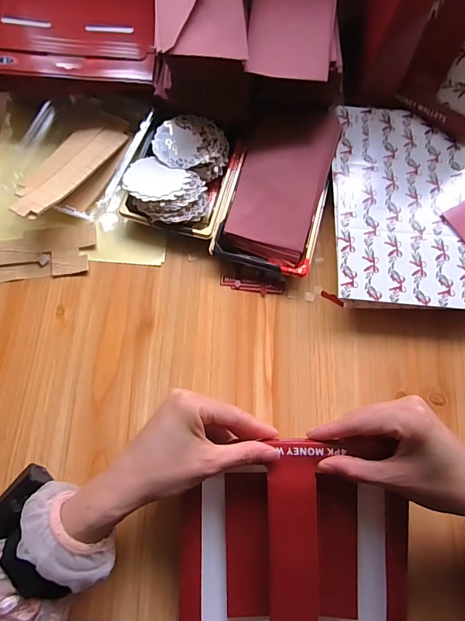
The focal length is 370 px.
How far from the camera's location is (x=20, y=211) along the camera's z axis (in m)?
0.40

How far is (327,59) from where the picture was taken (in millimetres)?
439

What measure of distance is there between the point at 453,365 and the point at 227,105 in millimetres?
398

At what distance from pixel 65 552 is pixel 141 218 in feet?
1.10

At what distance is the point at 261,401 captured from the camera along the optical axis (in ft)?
1.27

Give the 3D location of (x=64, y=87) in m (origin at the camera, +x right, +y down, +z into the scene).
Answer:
(-0.205, -0.268, 0.480)

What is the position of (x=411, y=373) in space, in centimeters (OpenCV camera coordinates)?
(19.5, 6.9, 40.7)

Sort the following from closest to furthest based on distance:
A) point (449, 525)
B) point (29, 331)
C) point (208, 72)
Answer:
point (449, 525) → point (29, 331) → point (208, 72)

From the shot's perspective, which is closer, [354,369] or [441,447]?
[441,447]

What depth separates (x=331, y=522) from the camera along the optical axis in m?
0.30

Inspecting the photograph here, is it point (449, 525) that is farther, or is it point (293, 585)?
point (449, 525)

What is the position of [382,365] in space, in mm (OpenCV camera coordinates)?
(164, 61, 408)

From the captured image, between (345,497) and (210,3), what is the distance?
0.51 metres

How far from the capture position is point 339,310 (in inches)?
16.89

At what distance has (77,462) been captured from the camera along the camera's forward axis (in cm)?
35.6

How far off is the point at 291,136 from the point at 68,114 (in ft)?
0.92

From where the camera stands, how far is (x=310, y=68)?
43.4 cm

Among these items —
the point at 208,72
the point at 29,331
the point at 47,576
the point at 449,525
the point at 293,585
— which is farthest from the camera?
the point at 208,72

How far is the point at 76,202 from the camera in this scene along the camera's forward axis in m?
0.45

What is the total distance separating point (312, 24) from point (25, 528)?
0.56 meters

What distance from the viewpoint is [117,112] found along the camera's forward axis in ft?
1.61

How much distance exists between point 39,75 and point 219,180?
23.5 cm
